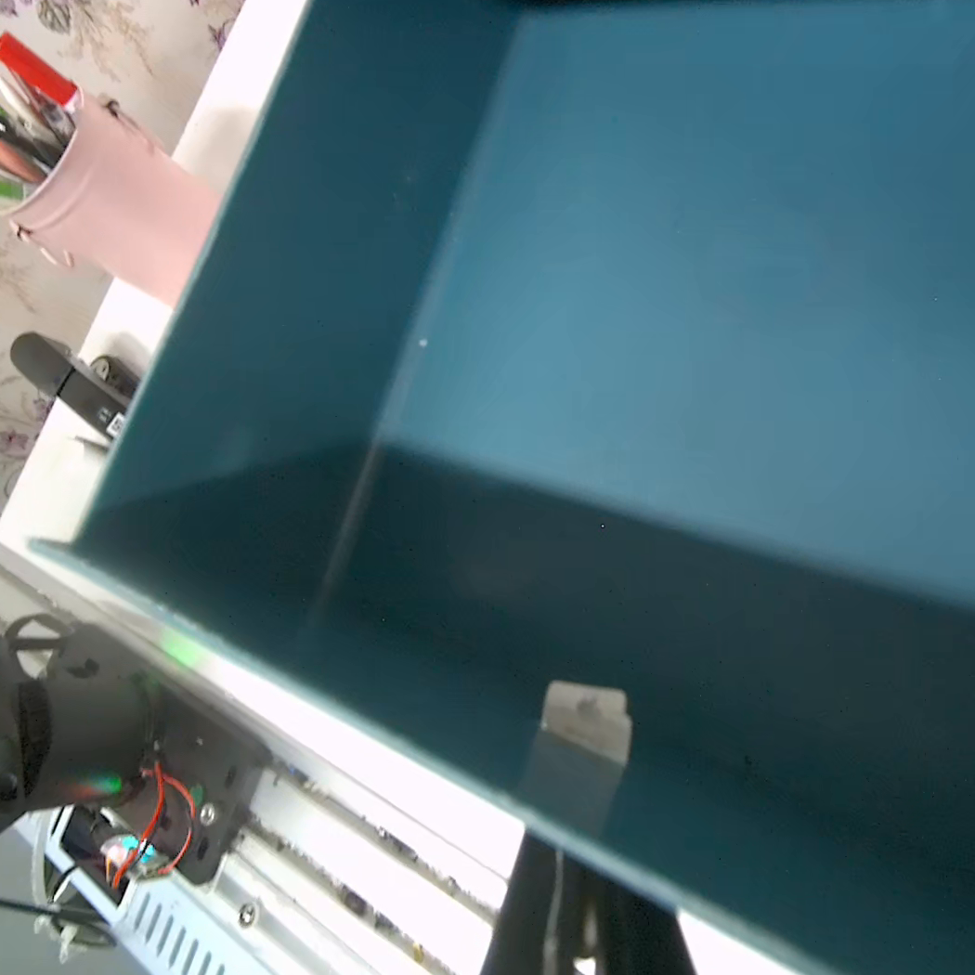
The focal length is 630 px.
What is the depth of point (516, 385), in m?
0.149
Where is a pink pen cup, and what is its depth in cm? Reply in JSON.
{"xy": [123, 211], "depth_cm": 40.5}
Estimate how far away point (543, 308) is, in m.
0.150
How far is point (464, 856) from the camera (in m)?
0.279
